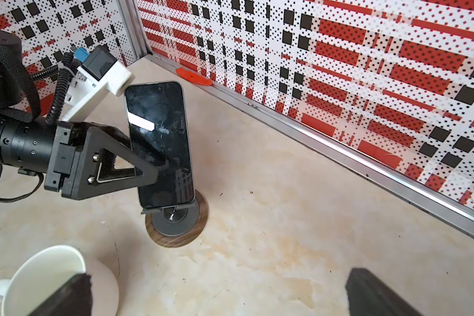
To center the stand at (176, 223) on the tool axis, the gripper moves 6.1 cm left and 17.9 cm down.
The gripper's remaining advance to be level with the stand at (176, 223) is 23.3 cm.
